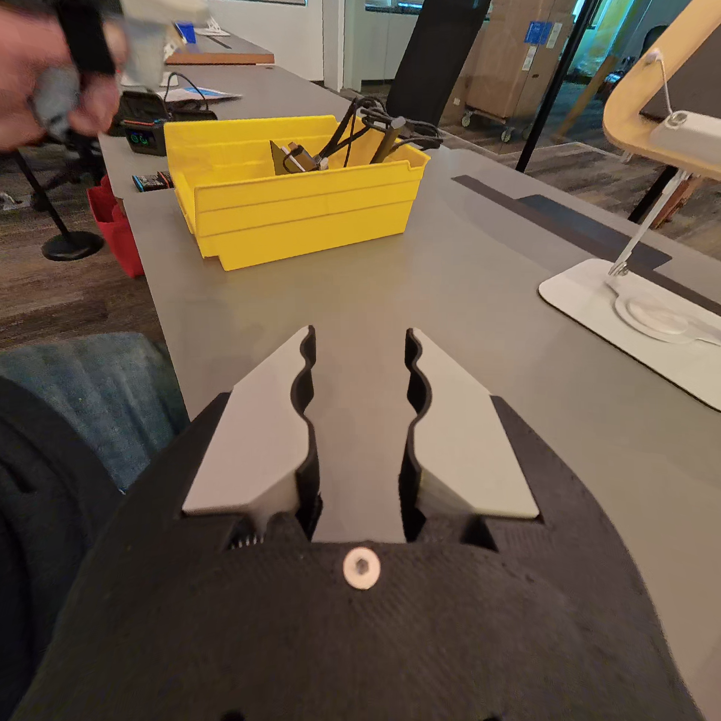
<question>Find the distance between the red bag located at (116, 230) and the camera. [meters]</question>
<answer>Roughly 1.217 meters.</answer>
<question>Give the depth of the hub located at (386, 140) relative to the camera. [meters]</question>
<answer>0.367 meters or so.</answer>
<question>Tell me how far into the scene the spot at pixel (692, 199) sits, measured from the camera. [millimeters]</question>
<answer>Estimated at 2530 millimeters.</answer>
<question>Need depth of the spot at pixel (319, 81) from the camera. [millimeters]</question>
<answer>Roughly 4415 millimeters.</answer>
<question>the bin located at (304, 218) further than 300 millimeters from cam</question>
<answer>Yep.</answer>
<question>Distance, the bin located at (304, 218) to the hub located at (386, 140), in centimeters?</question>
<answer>It comes to 13.9 centimeters.</answer>
